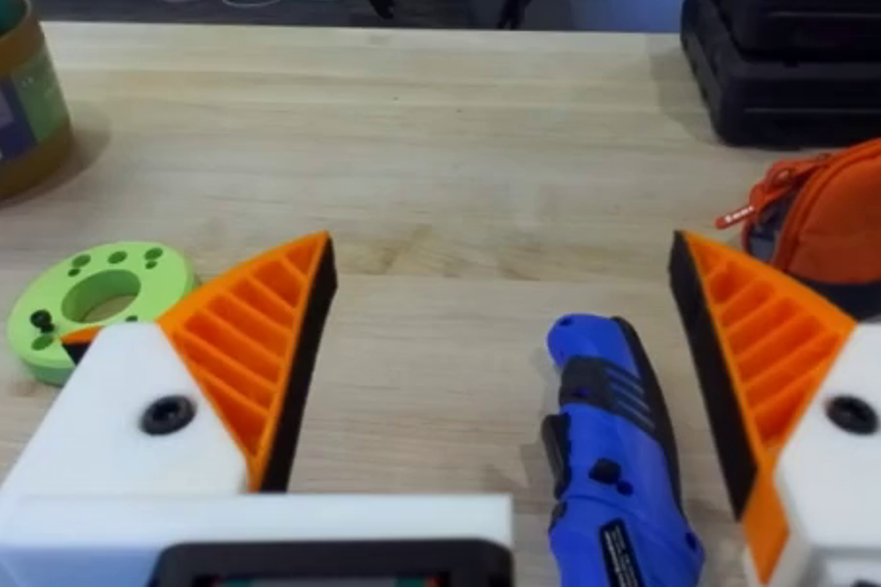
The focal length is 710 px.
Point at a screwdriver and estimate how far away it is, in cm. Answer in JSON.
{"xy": [610, 452], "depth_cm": 27.6}
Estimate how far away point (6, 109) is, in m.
0.429
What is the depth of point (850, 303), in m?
0.364
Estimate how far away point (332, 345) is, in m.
0.365
